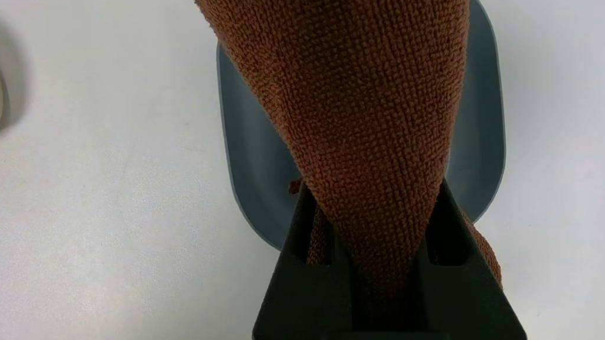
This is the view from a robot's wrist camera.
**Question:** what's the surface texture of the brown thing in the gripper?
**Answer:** It has a nubby, looped texture like terry cloth.

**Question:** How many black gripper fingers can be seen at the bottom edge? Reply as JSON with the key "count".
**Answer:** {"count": 2}

**Question:** Could you tell me how far apart the spot @ (x=483, y=125) and the spot @ (x=360, y=95) really are, in m? Return JSON.
**Answer:** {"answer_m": 0.153}

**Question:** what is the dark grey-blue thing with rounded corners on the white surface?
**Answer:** It looks like a plate or shallow tray, partly hidden by what's held above it.

**Question:** From this vantage point, how far off is the spot @ (x=483, y=125), in m? Return JSON.
**Answer:** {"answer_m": 0.192}

